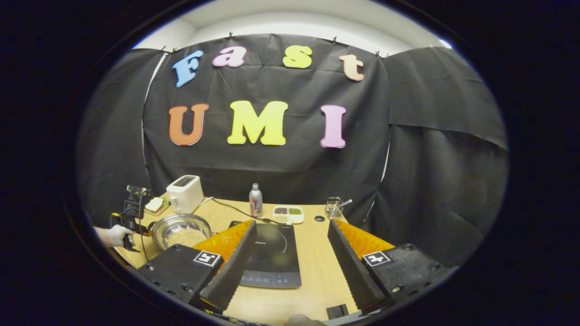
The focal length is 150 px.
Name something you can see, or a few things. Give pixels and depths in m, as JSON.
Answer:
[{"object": "black induction cooktop", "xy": [272, 254], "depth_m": 0.406}]

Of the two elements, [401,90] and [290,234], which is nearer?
[290,234]

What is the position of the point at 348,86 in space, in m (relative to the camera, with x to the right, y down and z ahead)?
(0.385, -0.600, 0.785)

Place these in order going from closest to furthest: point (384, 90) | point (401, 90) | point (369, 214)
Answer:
point (401, 90) < point (384, 90) < point (369, 214)

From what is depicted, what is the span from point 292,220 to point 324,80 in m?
0.955

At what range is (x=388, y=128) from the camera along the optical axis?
0.804m

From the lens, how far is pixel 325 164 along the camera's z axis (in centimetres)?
89.6

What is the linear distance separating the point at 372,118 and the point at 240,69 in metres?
0.956

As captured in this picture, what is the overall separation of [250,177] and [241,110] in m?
0.484

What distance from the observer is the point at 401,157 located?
2.283ft

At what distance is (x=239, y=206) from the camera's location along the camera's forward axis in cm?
79.6

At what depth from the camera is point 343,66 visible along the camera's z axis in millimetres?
743

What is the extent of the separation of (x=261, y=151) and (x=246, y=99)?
390 mm

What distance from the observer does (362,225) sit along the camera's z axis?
1.017m

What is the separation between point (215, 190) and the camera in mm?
901

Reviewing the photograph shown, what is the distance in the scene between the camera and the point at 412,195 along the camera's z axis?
1.921 feet

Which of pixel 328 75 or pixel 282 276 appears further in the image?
pixel 328 75

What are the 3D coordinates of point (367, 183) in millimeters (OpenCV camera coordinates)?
(534, 134, 918)
